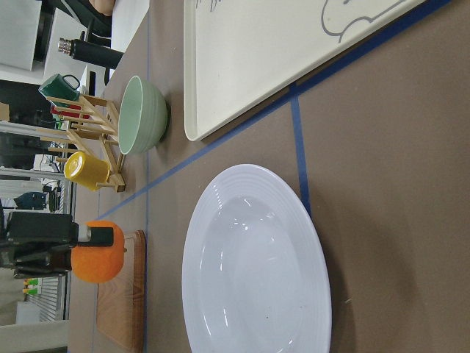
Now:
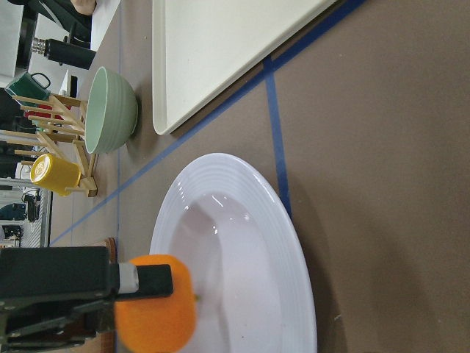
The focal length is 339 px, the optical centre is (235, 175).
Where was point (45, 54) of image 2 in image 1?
[71, 54]
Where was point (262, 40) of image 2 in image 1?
[288, 67]
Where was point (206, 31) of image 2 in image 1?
[236, 52]
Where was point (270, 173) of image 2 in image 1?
[293, 182]
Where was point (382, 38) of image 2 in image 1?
[389, 79]
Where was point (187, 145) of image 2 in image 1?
[217, 152]
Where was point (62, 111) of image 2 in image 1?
[91, 111]
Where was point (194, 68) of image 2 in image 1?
[224, 83]
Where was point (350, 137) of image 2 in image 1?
[362, 157]
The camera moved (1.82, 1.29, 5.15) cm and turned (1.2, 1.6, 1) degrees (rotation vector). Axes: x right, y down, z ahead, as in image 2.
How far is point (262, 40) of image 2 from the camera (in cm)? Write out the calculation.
Same point in image 1: (288, 67)
Lens distortion: small
With the camera's turn undone = (288, 67) rotated by (-1.2, -1.6, -1) degrees = (276, 74)
Disparity in y = 74 - 40 = 34 px
Pixels from centre = 74 - 175 = -101 px
Depth = (focal length * move down - pixels from centre * move ahead) / disparity = (339 * 1.29 - (-101) * 5.15) / 34 = (437.31 - (-520.15)) / 34 = 957.46 / 34 = 28.2 cm
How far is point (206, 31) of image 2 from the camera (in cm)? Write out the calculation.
Same point in image 1: (236, 52)
Lens distortion: small
With the camera's turn undone = (236, 52) rotated by (-1.2, -1.6, -1) degrees = (224, 60)
Disparity in y = 60 - 31 = 29 px
Pixels from centre = 60 - 175 = -115 px
Depth = (focal length * move down - pixels from centre * move ahead) / disparity = (339 * 1.29 - (-115) * 5.15) / 29 = (437.31 - (-592.25)) / 29 = 1029.56 / 29 = 35.5 cm
